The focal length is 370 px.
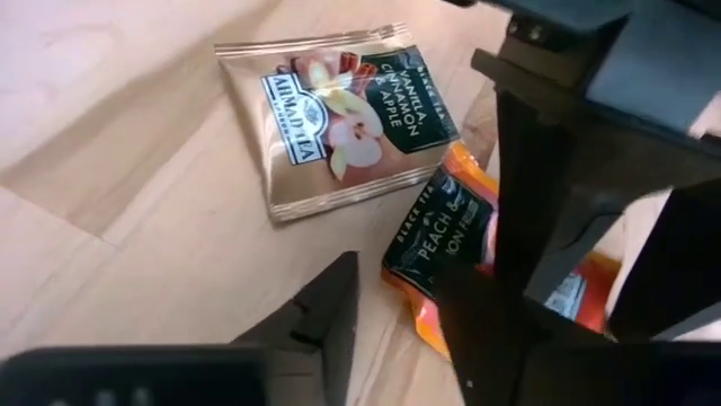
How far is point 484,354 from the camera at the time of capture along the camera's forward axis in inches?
2.84

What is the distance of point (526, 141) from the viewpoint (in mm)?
102

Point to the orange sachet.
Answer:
[446, 244]

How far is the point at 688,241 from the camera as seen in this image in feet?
0.419

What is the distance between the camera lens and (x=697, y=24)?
0.259ft

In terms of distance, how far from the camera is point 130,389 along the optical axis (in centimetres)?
3.5

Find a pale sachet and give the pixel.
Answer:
(334,113)

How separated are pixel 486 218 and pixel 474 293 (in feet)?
0.203

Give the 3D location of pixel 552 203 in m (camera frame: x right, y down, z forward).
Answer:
(0.049, 0.000, 0.096)

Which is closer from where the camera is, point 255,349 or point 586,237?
point 255,349

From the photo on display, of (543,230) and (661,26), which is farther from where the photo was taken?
(543,230)

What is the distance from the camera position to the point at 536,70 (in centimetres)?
8.6

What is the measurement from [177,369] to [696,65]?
11.5 centimetres

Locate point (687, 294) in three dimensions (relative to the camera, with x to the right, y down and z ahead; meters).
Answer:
(0.110, 0.032, 0.125)

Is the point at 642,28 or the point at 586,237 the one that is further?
the point at 586,237

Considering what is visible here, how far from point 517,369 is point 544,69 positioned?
0.066 meters

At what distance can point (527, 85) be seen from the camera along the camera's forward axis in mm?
86

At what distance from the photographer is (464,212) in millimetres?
134

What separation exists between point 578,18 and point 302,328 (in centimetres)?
8.2
